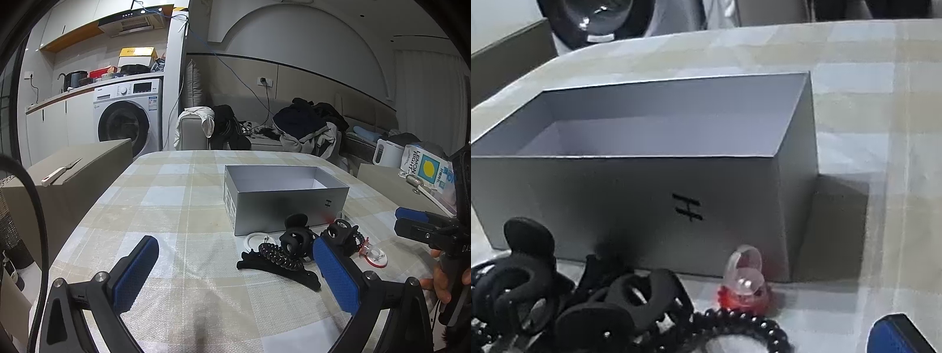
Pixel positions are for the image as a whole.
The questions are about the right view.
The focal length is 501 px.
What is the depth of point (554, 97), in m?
0.33
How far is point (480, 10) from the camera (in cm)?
185.2
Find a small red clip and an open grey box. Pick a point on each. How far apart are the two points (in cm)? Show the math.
Small red clip: at (749, 282), depth ≈ 20.3 cm
Open grey box: at (647, 176), depth ≈ 21.4 cm
Offset across the image ≈ 6.1 cm
Depth offset = 21.4 - 20.3 = 1.1 cm
Straight-line distance = sqrt(offset across the image^2 + depth offset^2) = sqrt(6.1^2 + 1.1^2) = 6.2 cm
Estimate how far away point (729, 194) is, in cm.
20.3
